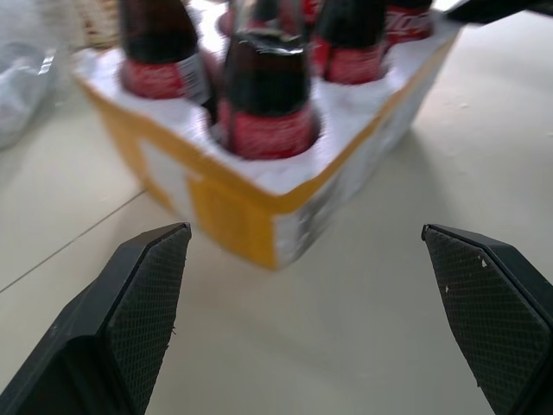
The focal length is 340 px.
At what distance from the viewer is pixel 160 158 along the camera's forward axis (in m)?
0.20

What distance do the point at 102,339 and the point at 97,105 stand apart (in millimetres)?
192

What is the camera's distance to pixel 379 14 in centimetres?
19.8

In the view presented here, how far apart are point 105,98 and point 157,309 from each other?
0.537 feet

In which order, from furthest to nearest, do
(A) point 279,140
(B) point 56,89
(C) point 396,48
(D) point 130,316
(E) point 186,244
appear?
1. (B) point 56,89
2. (C) point 396,48
3. (A) point 279,140
4. (E) point 186,244
5. (D) point 130,316

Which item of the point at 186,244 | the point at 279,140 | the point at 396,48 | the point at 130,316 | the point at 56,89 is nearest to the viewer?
the point at 130,316

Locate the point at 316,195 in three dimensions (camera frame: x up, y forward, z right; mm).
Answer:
(7, 178, 21)

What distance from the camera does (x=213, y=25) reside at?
247 mm

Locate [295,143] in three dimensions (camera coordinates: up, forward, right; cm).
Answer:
(3.3, 17.2, 1.0)

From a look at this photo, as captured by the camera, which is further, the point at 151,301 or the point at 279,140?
the point at 279,140

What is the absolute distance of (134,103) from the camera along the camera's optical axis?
0.626 ft

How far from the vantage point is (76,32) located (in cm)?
39.2

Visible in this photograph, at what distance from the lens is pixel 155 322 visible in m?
0.07

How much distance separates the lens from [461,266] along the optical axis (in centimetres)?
8.3

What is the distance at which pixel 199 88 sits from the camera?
0.667 feet

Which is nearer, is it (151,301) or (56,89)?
(151,301)

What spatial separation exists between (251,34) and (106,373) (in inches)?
5.57

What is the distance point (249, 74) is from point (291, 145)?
4.0cm

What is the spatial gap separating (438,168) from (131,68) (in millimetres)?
252

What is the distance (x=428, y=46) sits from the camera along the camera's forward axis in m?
0.25

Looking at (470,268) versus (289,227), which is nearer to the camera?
(470,268)

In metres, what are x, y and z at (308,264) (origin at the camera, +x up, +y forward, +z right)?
(-0.038, 0.235, 0.023)
